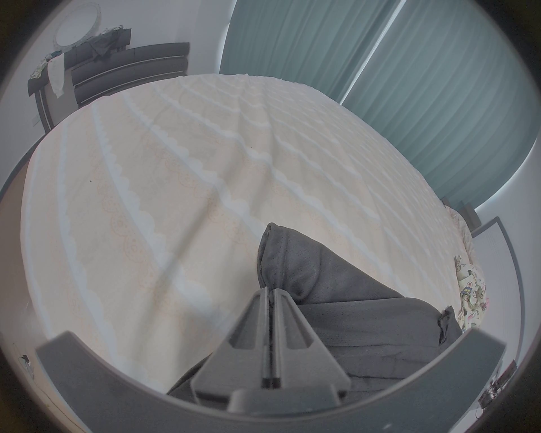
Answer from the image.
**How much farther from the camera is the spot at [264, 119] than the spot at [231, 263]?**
14 centimetres.

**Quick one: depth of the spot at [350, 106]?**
105 centimetres.

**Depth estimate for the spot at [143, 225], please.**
10 centimetres.

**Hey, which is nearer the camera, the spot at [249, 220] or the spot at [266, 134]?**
The spot at [249, 220].

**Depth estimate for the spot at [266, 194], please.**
16 centimetres.

